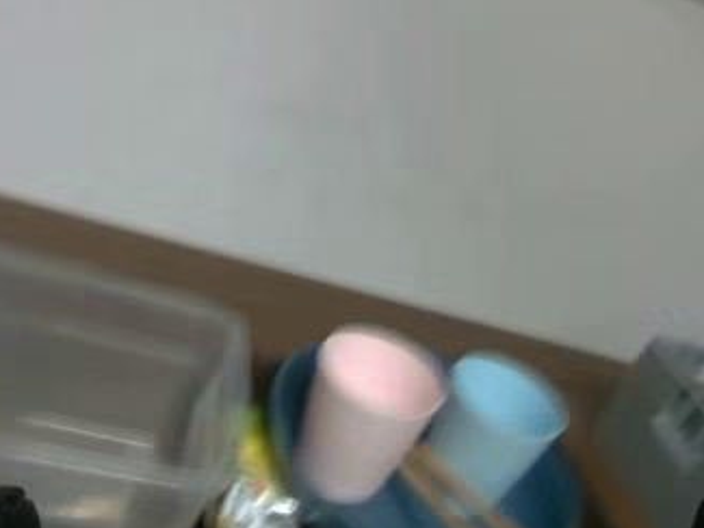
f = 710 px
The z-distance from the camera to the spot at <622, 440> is 57.6 centimeters.
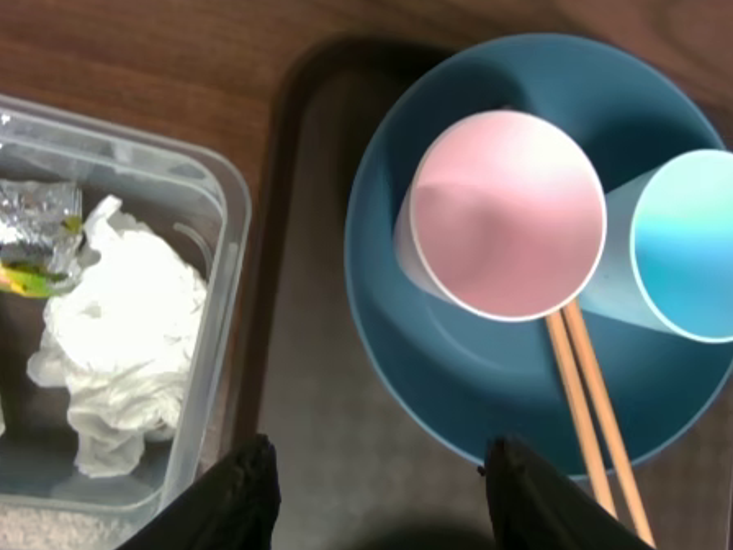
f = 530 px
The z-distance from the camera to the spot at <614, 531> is 6.1 centimeters.
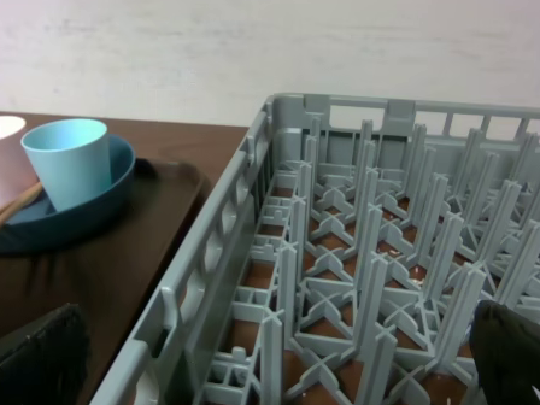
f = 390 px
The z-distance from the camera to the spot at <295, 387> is 23.8 centimeters.
